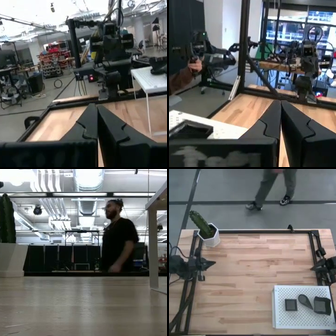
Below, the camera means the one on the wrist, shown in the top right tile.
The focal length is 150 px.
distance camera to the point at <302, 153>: 0.060 m
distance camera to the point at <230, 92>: 0.848 m
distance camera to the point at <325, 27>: 4.049 m
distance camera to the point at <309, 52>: 0.641 m
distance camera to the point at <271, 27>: 4.003 m
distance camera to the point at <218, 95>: 3.010 m
